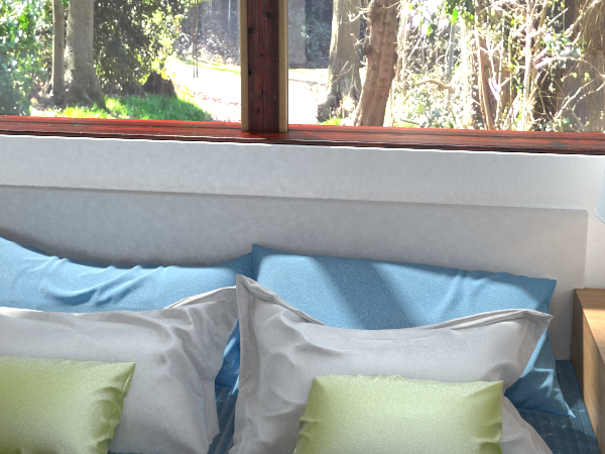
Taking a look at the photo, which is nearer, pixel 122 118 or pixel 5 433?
pixel 5 433

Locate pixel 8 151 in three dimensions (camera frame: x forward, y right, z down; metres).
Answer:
(2.79, -0.93, -0.24)

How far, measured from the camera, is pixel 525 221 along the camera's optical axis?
2.57 m

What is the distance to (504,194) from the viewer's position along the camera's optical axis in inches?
102

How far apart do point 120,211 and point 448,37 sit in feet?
3.74

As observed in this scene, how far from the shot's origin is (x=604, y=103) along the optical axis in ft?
8.53

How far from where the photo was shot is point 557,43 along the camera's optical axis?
101 inches

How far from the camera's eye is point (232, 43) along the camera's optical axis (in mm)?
2711

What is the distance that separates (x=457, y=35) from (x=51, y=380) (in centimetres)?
149

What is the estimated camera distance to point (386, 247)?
2657 mm

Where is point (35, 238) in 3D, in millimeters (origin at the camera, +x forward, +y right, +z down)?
(2822, -847, 34)

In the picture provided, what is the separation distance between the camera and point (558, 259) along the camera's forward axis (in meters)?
2.59

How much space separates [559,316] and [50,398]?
1.45 m

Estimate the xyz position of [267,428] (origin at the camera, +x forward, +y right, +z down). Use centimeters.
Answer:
(214, -8, 47)

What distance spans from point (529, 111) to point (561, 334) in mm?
669

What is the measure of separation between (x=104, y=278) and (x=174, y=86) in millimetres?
648

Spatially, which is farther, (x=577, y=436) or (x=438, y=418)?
(x=577, y=436)

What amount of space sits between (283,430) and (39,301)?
2.81 ft

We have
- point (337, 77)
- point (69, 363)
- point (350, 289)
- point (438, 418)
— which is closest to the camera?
point (438, 418)

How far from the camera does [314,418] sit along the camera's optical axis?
6.75 feet

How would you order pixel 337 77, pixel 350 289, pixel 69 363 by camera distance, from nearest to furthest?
pixel 69 363, pixel 350 289, pixel 337 77

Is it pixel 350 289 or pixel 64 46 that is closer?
pixel 350 289

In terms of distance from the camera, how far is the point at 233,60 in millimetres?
2727
